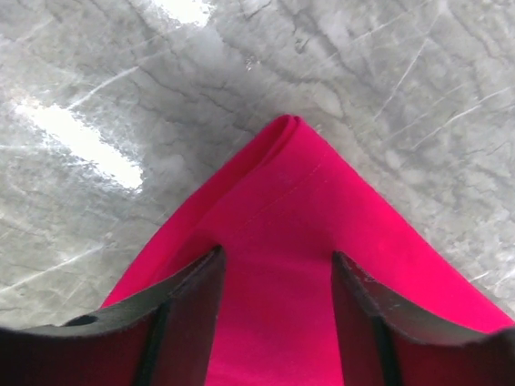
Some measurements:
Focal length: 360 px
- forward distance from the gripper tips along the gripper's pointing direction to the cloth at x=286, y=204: 1.6 centimetres
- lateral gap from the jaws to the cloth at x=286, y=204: right 0.4 centimetres
